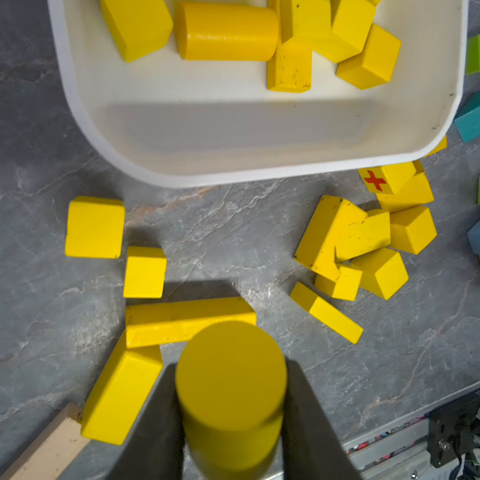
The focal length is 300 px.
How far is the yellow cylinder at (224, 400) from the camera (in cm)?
7.1
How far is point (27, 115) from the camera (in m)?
0.176
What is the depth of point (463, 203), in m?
0.317
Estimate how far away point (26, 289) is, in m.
0.190
